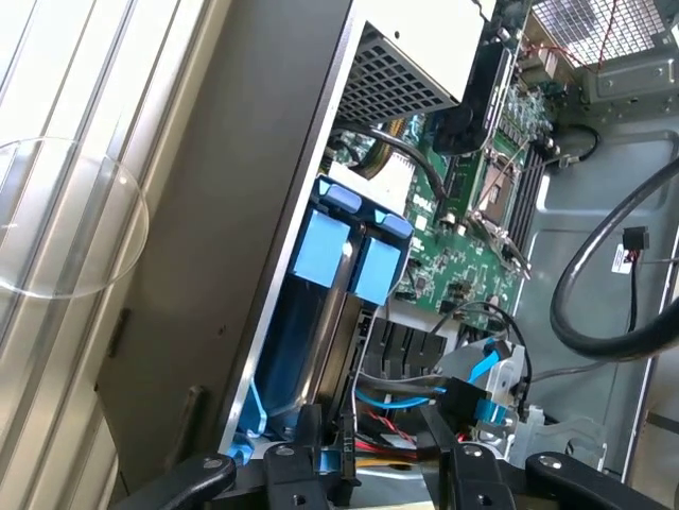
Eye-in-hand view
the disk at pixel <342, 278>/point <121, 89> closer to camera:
The disk at pixel <342, 278>.
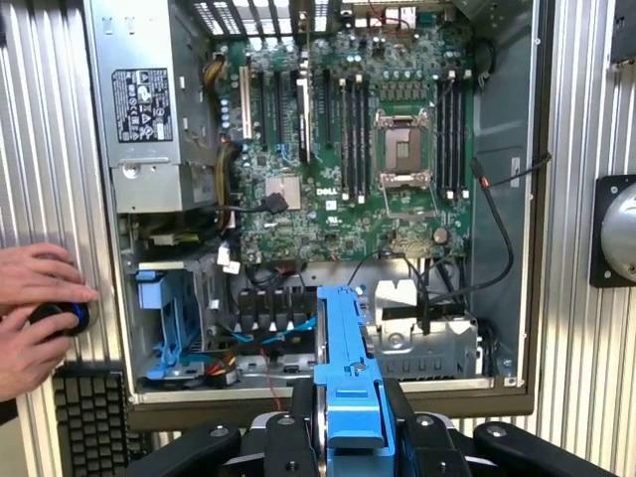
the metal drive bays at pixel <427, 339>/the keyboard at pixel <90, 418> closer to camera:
The metal drive bays.
